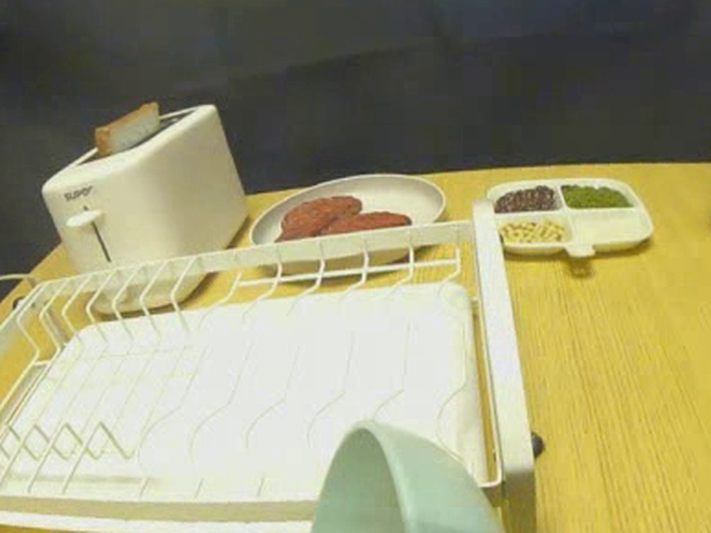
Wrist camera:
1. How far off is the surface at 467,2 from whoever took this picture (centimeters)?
77.1 cm
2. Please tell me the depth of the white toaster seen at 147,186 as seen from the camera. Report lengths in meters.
0.512 m
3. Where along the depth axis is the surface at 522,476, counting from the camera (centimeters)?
19.6 cm
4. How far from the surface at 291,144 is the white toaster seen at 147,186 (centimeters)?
40.2 cm
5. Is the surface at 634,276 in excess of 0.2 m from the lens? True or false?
true
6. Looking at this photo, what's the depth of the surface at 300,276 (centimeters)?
53.8 cm
